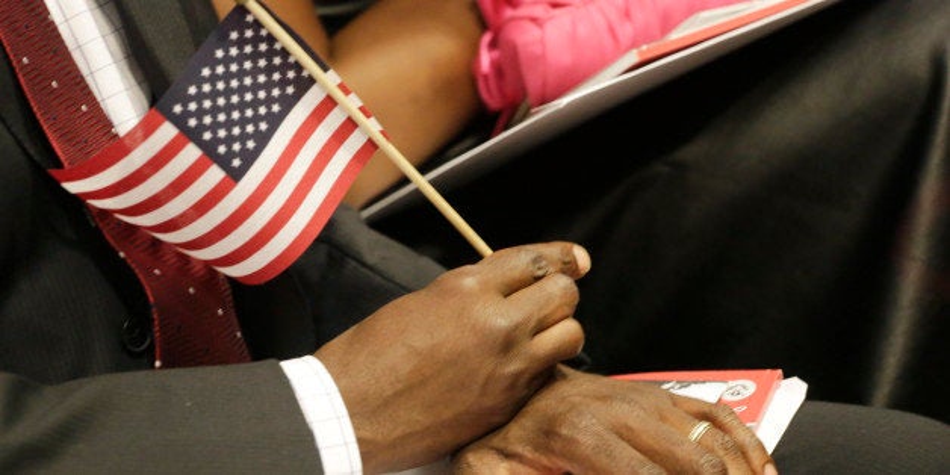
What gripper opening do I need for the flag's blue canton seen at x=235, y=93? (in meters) Approx. 0.061 meters
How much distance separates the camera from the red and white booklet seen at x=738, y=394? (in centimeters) Approx. 92.9 centimeters
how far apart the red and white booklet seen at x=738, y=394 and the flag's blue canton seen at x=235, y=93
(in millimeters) Approx. 323 millimeters
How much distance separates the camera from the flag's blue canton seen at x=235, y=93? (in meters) Approx. 0.967 meters
